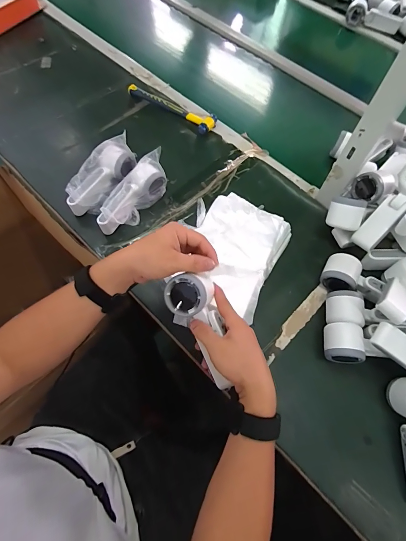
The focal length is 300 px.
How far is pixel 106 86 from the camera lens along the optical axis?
0.76 meters

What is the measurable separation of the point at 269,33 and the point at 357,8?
1.21 metres

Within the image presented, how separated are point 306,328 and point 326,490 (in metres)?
0.23

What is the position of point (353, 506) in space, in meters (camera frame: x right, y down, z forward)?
(0.209, 0.327, 0.409)

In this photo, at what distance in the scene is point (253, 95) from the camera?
217.4 cm

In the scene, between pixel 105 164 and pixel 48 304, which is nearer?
pixel 48 304

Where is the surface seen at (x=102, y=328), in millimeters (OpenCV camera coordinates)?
(-265, 153, 783)

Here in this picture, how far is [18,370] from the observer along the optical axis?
37.5 cm

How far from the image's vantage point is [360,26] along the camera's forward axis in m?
0.95

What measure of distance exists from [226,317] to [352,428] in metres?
0.27

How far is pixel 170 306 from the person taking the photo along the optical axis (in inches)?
15.76

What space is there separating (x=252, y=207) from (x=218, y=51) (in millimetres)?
1876

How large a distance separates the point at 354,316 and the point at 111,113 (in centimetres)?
71.0

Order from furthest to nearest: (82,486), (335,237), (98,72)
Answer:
1. (98,72)
2. (335,237)
3. (82,486)

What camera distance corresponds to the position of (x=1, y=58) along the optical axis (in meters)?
0.80

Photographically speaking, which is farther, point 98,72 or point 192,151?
point 98,72

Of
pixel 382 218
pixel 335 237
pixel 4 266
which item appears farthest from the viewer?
pixel 4 266

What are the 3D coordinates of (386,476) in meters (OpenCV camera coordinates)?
(0.267, 0.300, 0.430)

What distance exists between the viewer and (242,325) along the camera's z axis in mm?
378

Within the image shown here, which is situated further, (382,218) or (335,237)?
(335,237)

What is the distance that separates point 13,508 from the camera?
29.3cm

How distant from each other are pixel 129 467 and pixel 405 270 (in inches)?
23.64

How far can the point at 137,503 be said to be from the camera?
515 mm
